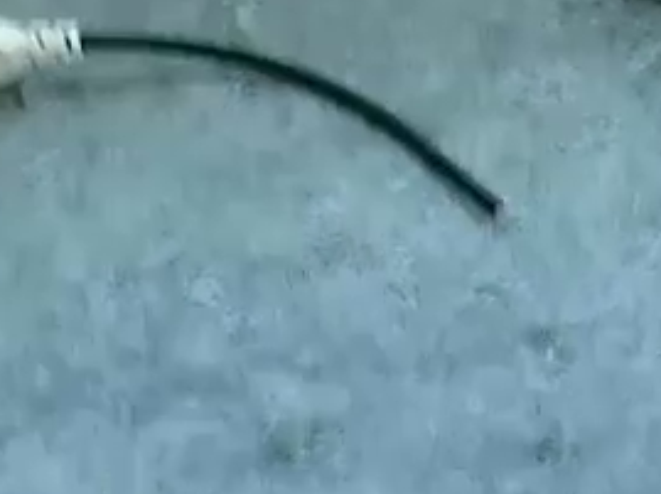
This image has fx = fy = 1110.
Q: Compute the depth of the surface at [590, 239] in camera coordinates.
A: 26.7 cm
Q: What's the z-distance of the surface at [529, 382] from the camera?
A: 24.9 cm
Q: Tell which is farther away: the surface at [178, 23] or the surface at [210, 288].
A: the surface at [178, 23]
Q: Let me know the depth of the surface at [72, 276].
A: 27.4 cm
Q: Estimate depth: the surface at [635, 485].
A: 23.5 cm
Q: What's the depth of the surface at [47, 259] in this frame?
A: 27.7 cm
